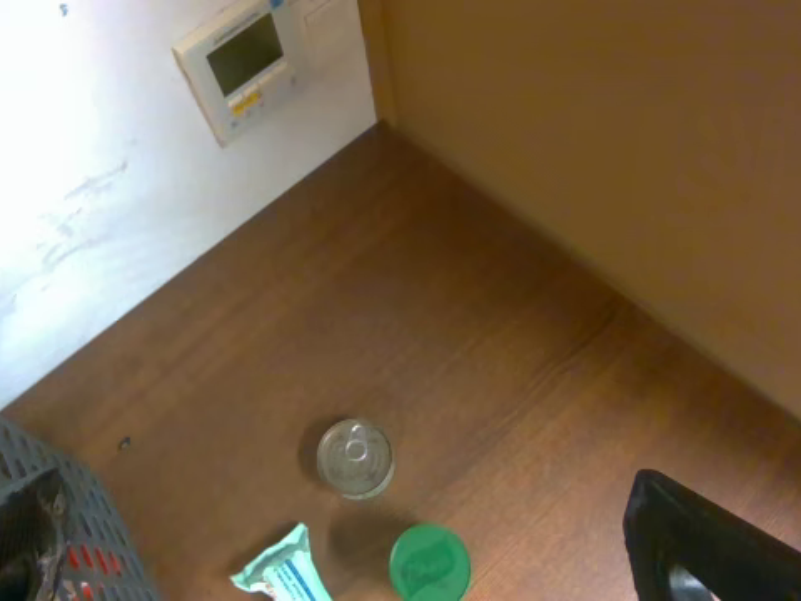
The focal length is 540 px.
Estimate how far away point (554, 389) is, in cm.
56.7
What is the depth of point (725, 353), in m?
0.54
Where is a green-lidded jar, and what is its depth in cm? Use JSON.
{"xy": [429, 556], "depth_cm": 43.7}
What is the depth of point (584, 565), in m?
0.49
